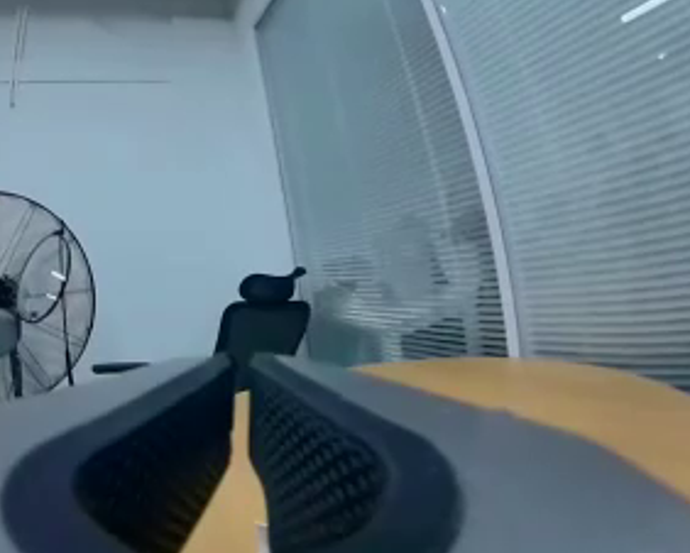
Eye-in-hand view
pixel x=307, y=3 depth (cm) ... 131
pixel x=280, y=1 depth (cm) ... 146
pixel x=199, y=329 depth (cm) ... 171
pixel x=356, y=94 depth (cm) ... 125
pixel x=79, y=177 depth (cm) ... 142
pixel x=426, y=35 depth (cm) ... 94
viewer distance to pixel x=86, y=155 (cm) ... 144
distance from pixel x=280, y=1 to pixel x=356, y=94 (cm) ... 79
